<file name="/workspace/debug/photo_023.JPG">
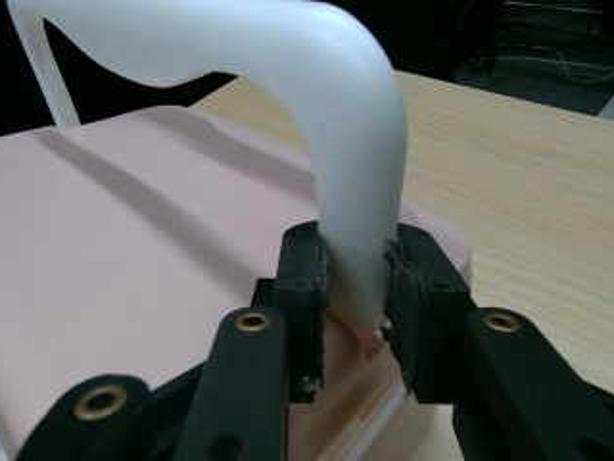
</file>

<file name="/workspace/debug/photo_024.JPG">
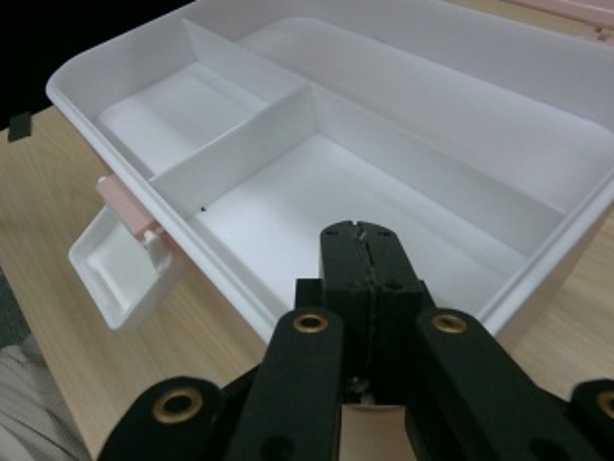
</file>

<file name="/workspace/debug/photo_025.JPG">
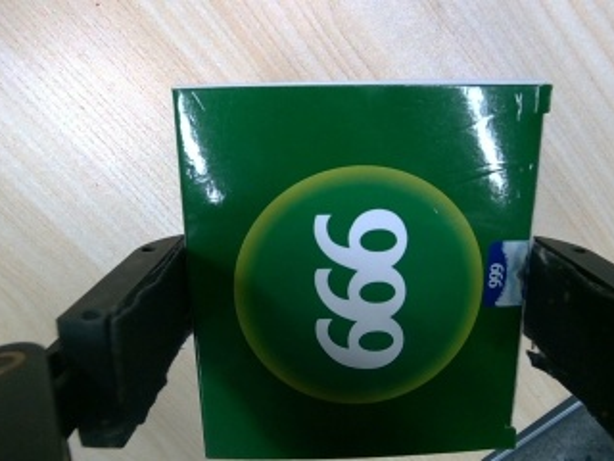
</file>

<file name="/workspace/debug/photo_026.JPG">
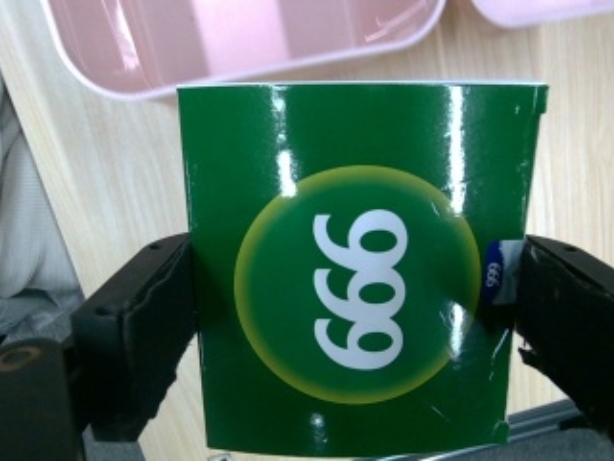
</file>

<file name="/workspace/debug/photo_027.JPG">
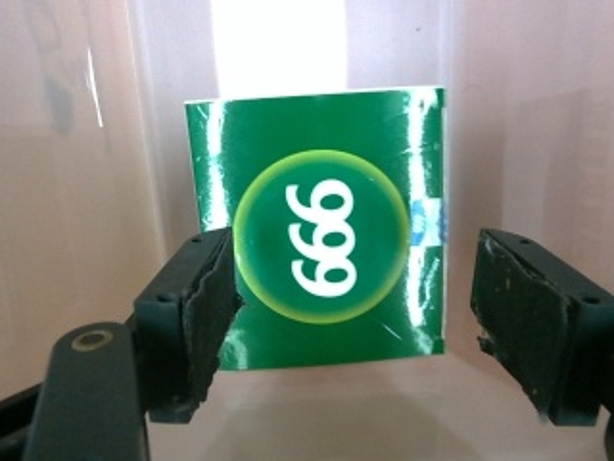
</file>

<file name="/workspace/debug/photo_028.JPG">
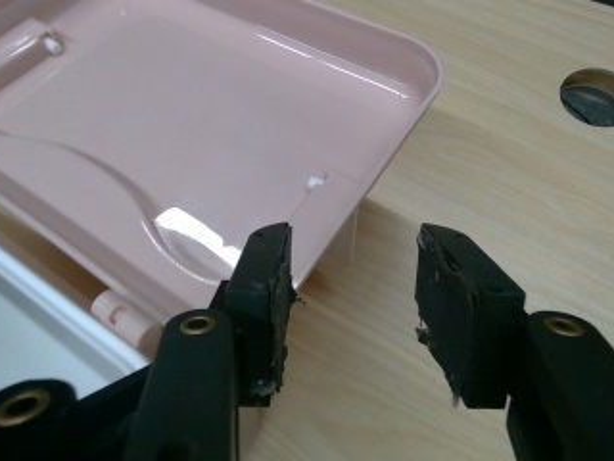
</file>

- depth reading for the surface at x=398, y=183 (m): 0.270
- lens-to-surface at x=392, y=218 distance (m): 0.262
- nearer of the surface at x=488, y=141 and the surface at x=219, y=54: surface at x=219, y=54
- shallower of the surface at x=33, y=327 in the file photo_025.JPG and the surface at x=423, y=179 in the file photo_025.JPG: surface at x=423, y=179 in the file photo_025.JPG
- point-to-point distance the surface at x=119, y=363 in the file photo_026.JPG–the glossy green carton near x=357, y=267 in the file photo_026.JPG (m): 0.047
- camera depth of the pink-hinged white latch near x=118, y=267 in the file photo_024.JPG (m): 0.148
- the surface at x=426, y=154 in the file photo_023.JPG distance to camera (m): 0.434
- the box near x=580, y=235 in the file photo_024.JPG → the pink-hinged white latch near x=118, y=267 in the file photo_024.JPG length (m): 0.143
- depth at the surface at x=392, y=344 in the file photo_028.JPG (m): 0.233
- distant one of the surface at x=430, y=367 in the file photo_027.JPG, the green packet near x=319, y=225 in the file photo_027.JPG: surface at x=430, y=367 in the file photo_027.JPG
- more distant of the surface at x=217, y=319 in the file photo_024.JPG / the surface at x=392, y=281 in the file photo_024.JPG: surface at x=217, y=319 in the file photo_024.JPG
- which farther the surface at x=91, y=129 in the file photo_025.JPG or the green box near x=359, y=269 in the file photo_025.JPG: surface at x=91, y=129 in the file photo_025.JPG
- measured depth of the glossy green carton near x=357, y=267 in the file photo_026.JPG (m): 0.087
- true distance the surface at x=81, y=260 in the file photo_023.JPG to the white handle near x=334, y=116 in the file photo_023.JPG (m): 0.119
